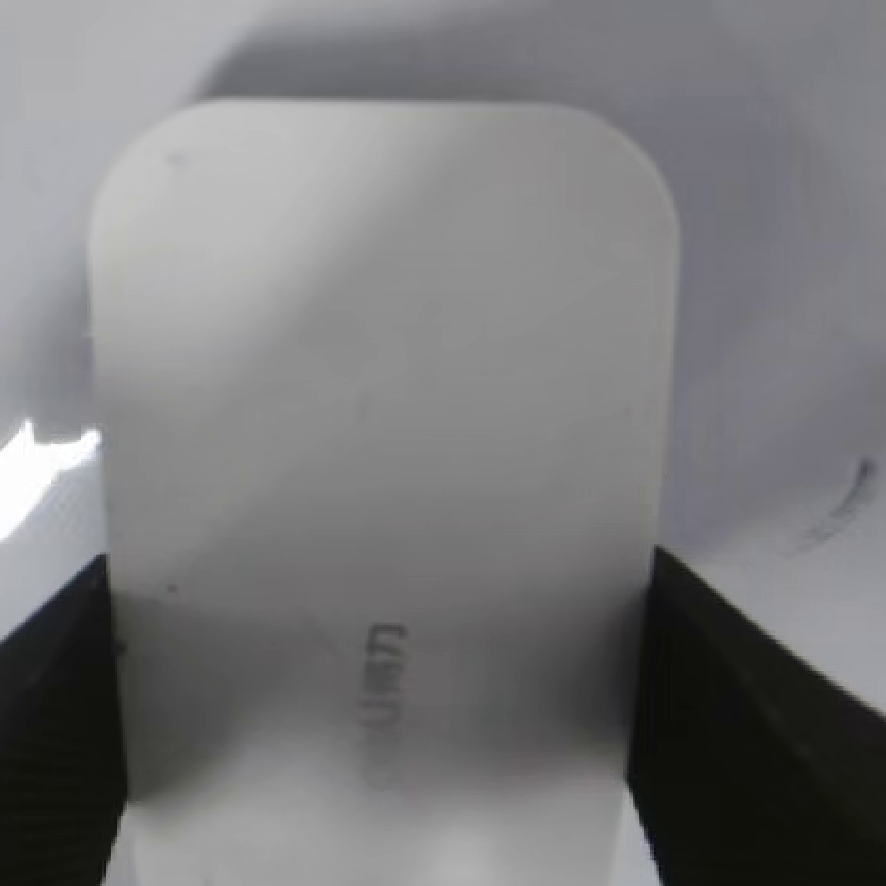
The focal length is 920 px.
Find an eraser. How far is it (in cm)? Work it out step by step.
Position in the image: (384, 340)
Endpoints: (106, 503), (658, 503)
Span in the image = 658 − 106 = 552 px
True span ≈ 6.2 cm
Distance = focal length × true span / span in the image = 920 × 6.2 / 552 = 10.3 cm
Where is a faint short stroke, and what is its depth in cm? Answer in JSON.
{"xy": [852, 499], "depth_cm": 14.6}
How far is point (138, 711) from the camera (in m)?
0.107
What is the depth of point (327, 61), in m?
0.128
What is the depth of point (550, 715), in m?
0.110
